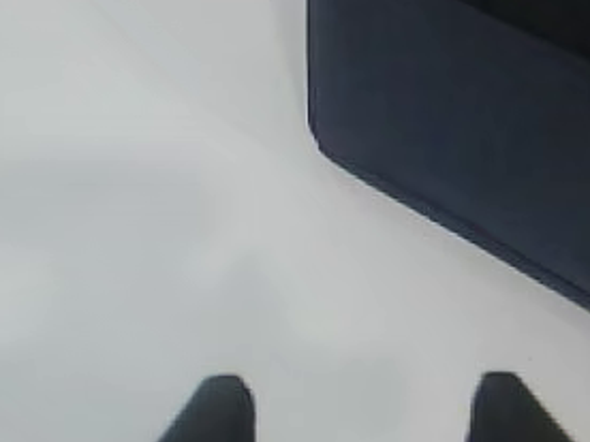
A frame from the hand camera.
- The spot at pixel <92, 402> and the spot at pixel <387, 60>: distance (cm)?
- About 15.9 centimeters
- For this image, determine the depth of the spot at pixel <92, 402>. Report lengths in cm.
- About 38.0 centimeters
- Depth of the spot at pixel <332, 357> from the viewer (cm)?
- About 38.1 centimeters
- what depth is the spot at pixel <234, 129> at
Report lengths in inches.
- About 17.6 inches
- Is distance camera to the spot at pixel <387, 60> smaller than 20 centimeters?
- No
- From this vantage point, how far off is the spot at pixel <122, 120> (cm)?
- About 45.7 centimeters
